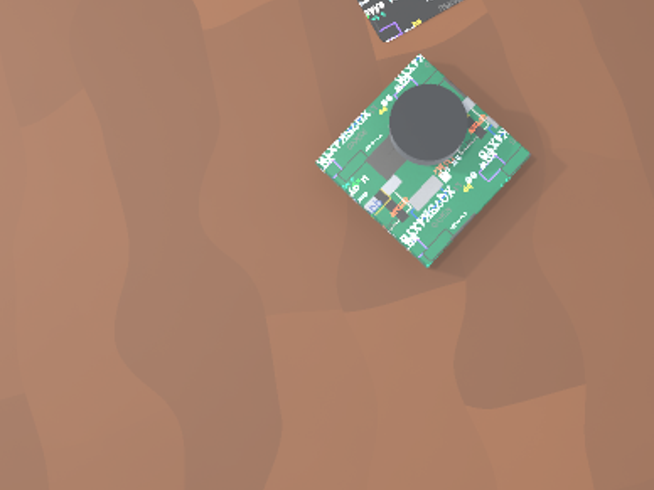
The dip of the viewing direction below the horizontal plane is 85 degrees.
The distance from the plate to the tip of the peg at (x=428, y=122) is 14 mm.
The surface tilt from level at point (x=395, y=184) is 0 degrees.
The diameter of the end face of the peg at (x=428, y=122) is 35 mm.
